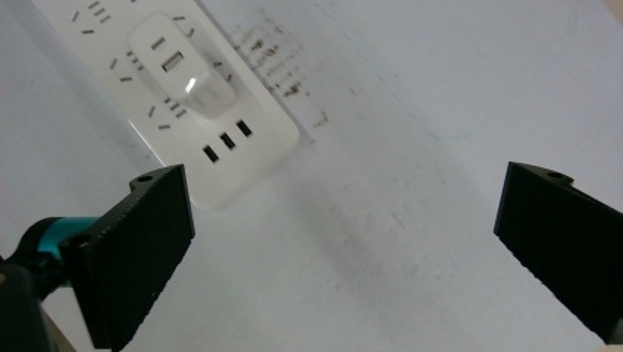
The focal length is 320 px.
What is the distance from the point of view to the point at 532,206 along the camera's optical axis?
8.6cm

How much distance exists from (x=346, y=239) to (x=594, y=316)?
17.5 centimetres

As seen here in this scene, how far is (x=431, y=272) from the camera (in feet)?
0.798

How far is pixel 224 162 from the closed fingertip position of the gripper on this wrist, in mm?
120

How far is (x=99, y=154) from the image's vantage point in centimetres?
23.4

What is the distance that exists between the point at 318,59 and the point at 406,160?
10.6cm

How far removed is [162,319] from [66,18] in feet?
0.711

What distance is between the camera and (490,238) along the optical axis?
24.9cm

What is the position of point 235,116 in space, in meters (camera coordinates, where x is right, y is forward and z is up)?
(-0.051, 0.215, 0.040)

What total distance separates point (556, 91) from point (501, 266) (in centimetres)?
15.3

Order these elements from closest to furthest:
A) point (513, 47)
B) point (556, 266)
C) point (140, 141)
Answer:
1. point (556, 266)
2. point (140, 141)
3. point (513, 47)

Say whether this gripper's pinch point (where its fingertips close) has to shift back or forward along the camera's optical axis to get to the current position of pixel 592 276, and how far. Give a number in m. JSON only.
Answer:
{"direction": "back", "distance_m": 0.041}

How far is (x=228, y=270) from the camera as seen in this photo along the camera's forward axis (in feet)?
0.764

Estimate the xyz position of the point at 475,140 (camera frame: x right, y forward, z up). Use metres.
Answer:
(0.132, 0.256, 0.029)

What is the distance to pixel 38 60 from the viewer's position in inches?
9.31

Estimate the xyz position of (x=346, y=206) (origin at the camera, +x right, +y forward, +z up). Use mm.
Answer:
(27, 243, -23)

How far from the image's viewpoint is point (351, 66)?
25.4 centimetres

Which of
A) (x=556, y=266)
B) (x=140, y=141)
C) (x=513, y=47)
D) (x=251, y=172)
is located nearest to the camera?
(x=556, y=266)

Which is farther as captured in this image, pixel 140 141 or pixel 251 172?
pixel 140 141

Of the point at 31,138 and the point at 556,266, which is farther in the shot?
the point at 31,138

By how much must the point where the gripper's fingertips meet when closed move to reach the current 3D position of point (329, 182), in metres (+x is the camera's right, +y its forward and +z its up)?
(0.006, 0.132, 0.001)

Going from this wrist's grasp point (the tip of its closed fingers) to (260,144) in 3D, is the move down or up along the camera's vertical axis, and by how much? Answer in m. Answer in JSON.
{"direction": "up", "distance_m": 0.027}

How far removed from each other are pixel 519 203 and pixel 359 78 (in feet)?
0.609

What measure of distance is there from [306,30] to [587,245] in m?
0.235

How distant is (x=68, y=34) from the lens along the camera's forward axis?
21.2 centimetres

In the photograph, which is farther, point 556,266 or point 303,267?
point 303,267

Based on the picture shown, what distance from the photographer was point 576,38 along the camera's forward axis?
27.0cm
